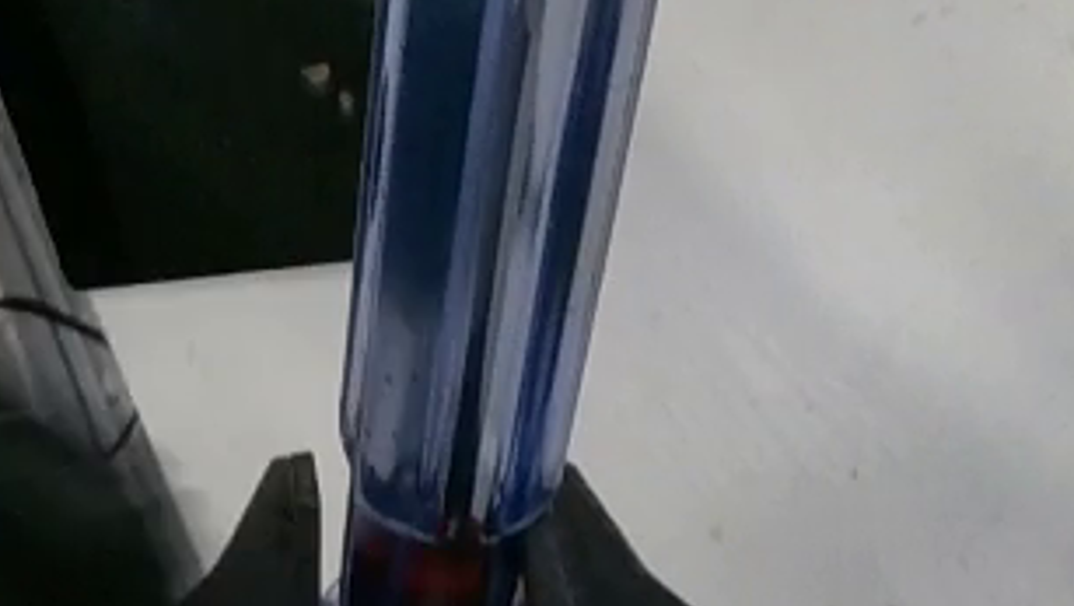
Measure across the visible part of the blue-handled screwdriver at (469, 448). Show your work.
Physical size: about 1.8 cm
Edges: (345, 436), (564, 458)
Size in the image = sqrt((564 - 345)^2 + (458 - 436)^2) = 220 px
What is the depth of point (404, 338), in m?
0.10
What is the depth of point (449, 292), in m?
0.10
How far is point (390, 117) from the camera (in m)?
0.10
